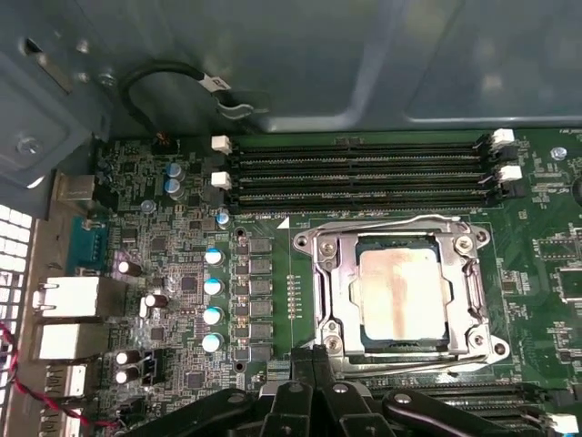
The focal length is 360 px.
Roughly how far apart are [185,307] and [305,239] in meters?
0.07

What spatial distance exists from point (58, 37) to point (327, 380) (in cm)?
15.2

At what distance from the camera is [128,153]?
201 millimetres

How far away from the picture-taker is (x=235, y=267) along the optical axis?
18.4 centimetres

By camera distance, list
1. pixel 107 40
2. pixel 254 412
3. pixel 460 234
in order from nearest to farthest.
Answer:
pixel 254 412 → pixel 107 40 → pixel 460 234

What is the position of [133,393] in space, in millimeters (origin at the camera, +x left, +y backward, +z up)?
(74, -169, -81)

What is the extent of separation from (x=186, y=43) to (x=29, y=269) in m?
0.11

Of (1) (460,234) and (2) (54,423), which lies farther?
(1) (460,234)

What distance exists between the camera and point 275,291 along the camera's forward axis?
18.2 centimetres

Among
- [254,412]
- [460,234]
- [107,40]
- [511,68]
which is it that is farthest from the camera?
[460,234]

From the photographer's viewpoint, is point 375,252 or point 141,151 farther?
point 141,151

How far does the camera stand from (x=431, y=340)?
171 mm

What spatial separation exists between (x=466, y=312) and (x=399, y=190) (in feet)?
0.23

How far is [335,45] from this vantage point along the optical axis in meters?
0.14

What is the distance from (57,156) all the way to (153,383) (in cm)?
10.6

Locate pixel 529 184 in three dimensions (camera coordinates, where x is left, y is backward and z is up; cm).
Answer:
(-13.3, -19.7, 2.1)

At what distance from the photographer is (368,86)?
0.559 ft

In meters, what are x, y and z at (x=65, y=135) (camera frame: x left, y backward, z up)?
(0.088, -0.140, 0.034)

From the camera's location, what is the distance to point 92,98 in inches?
5.92

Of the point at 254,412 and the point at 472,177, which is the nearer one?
the point at 254,412

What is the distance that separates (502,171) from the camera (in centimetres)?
18.1

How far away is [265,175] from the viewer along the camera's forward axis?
0.639 feet

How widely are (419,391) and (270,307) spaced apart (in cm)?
8.0
